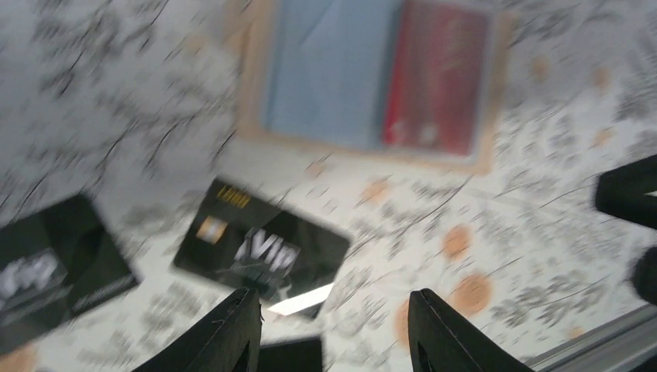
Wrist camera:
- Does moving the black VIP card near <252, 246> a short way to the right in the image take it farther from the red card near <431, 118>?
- No.
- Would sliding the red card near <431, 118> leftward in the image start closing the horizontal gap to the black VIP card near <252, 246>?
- Yes.
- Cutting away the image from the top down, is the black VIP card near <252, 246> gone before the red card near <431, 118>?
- No.
